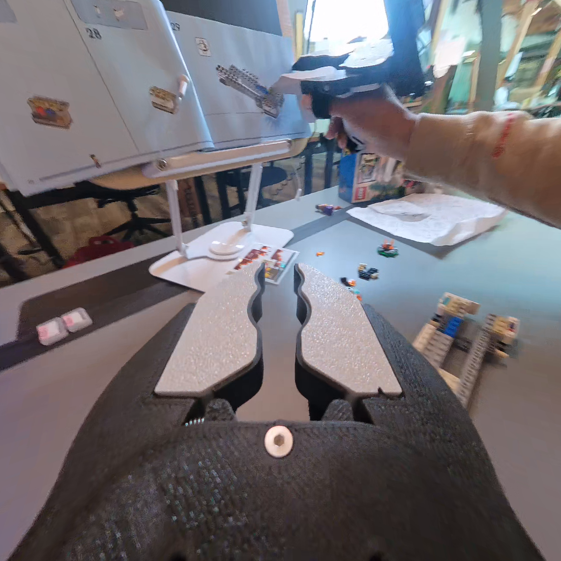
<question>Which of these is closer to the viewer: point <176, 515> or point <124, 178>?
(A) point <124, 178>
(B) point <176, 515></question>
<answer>(B)</answer>
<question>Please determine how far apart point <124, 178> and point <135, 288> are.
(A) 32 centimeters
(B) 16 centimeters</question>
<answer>(B)</answer>
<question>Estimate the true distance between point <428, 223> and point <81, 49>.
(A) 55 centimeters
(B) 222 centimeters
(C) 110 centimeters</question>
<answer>(A)</answer>
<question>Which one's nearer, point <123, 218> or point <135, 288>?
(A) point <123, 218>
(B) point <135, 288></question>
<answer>(B)</answer>
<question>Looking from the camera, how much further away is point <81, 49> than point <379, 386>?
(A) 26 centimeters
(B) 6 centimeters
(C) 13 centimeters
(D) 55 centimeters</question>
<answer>(C)</answer>
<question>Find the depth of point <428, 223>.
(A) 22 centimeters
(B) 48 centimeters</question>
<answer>(B)</answer>
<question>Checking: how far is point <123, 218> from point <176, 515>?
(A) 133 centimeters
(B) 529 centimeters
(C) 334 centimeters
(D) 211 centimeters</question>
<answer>(C)</answer>
